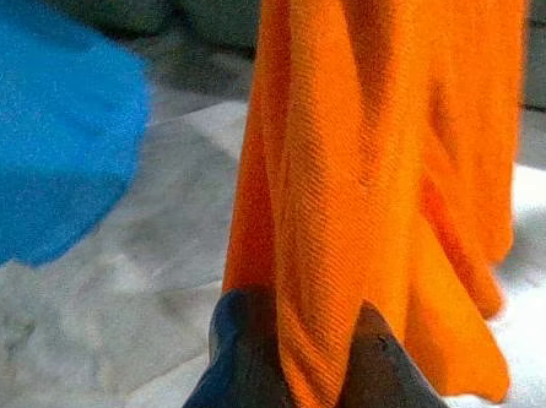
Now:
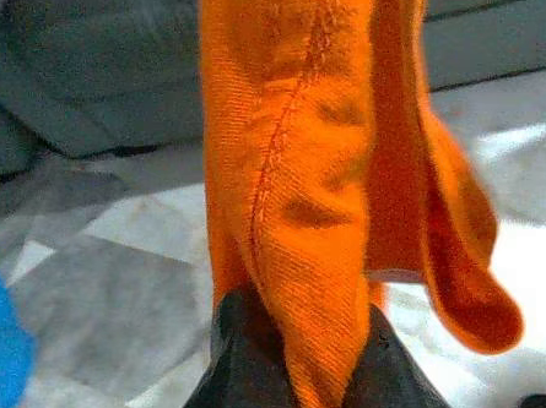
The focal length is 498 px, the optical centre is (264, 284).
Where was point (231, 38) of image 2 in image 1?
moved
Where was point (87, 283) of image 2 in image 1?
[170, 167]
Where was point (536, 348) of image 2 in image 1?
out of view
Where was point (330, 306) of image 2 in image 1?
moved
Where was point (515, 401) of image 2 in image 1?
out of view
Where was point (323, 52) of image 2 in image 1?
moved
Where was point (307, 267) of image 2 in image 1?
moved
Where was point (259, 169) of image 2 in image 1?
moved
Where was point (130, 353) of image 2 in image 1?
[185, 249]
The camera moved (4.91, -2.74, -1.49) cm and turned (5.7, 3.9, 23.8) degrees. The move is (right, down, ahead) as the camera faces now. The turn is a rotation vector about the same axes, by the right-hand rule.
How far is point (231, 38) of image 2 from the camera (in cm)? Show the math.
Same point in image 1: it moved, so can't triangulate
Estimated depth: about 7.7 cm
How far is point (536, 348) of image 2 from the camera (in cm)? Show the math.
Same point in image 1: out of view, so can't triangulate
Estimated depth: about 76.3 cm
